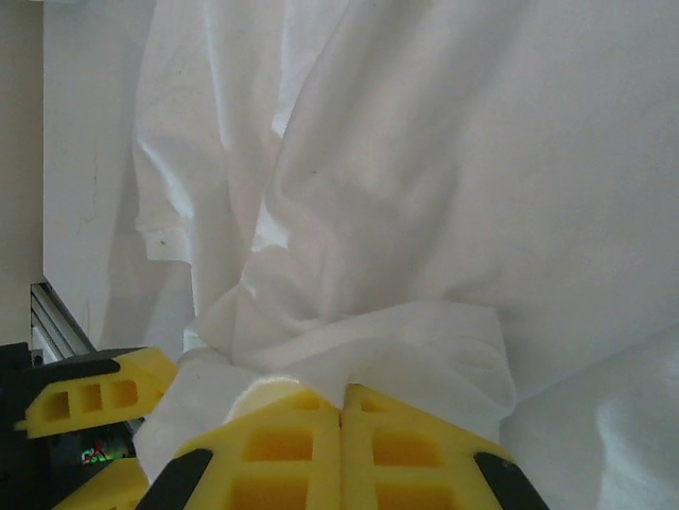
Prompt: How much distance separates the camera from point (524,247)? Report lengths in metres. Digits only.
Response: 0.146

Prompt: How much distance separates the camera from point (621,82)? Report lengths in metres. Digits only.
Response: 0.123

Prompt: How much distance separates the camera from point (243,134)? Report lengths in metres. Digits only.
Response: 0.221

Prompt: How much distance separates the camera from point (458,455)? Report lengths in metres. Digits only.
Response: 0.063

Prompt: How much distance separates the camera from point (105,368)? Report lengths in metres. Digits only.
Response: 0.169

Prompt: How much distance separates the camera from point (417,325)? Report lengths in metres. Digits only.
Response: 0.148

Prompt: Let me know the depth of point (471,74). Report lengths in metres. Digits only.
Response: 0.153

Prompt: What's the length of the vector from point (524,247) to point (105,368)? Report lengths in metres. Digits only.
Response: 0.169

